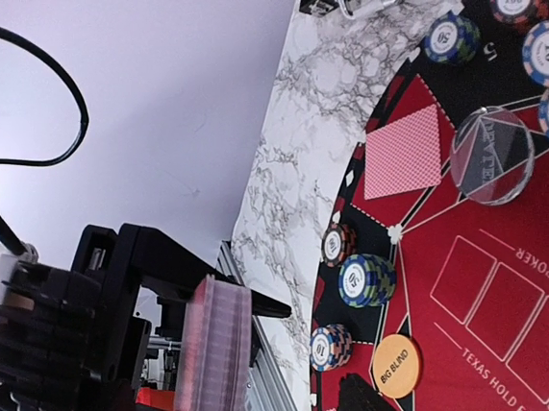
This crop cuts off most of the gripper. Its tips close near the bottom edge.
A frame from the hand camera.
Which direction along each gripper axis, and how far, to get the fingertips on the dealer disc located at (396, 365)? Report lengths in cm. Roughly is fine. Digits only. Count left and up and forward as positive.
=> -12, -9, 8
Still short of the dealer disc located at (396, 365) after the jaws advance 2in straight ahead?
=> Yep
